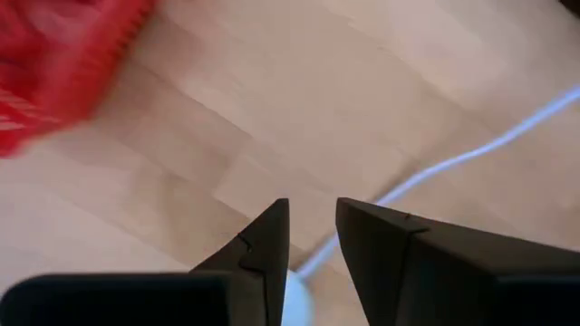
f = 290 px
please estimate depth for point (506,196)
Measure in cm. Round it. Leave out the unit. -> 20
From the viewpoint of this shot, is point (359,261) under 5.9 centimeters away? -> No.
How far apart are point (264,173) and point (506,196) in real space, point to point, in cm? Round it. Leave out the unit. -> 17
